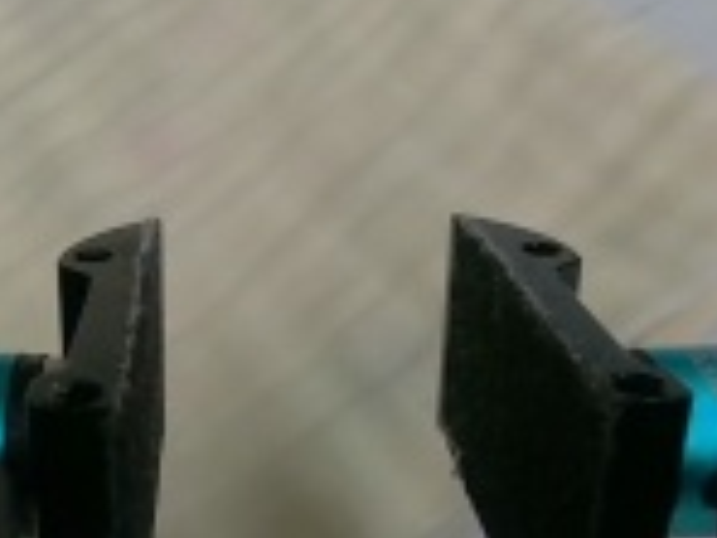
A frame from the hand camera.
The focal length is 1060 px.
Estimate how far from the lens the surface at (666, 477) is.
2.9 inches
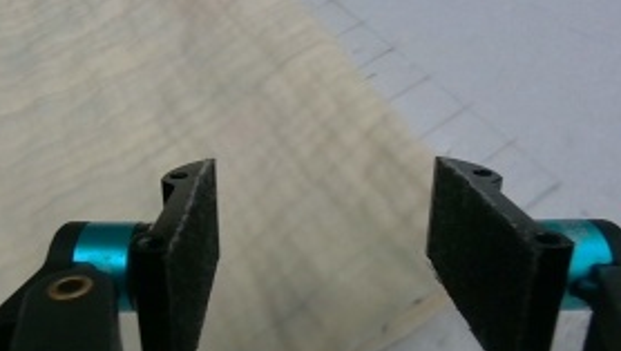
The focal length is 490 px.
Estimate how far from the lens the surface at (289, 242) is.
5.9 inches
